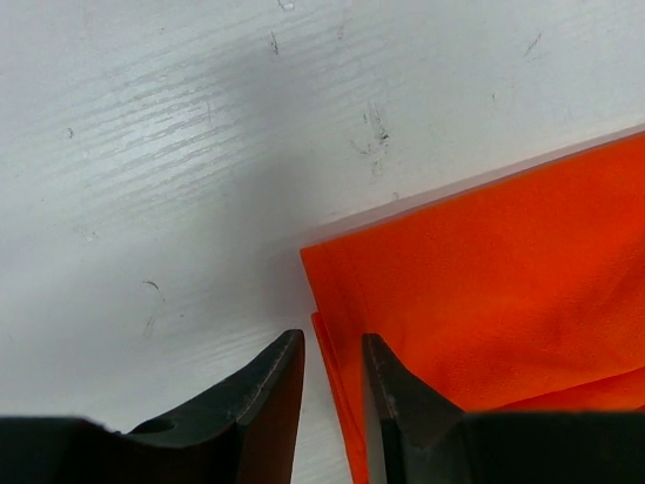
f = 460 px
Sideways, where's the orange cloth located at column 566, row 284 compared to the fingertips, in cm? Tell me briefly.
8.9 cm right, more or less.
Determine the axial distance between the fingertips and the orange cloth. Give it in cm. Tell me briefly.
Close to 3.1 cm.
